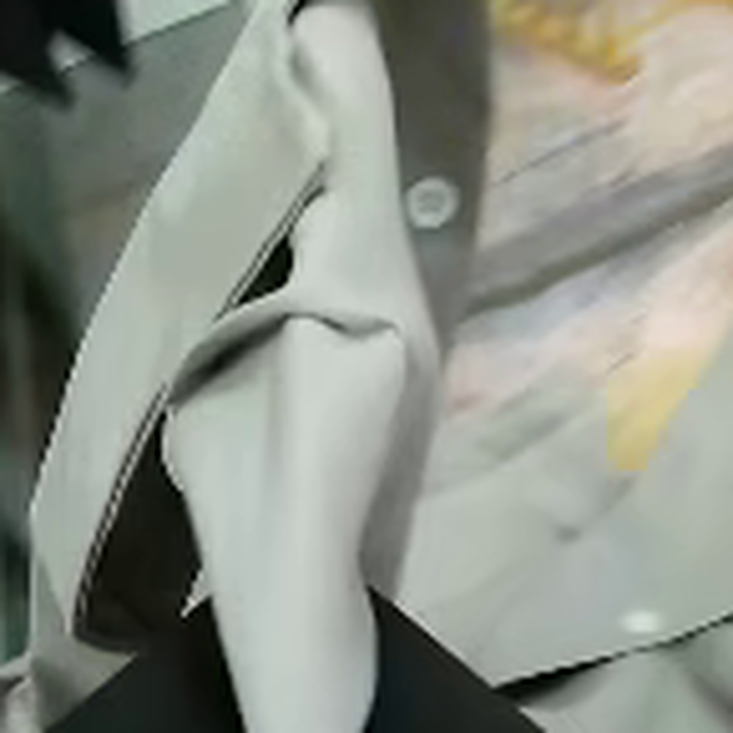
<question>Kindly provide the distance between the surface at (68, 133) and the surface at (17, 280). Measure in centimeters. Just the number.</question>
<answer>23.0</answer>
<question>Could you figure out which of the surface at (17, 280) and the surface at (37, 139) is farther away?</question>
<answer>surface at (37, 139)</answer>
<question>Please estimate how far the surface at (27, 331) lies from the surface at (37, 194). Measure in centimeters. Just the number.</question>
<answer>21.2</answer>
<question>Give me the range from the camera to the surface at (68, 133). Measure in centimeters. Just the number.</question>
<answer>103.9</answer>
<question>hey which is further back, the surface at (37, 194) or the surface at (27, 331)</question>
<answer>surface at (37, 194)</answer>
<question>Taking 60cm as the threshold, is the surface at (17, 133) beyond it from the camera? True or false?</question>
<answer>true</answer>
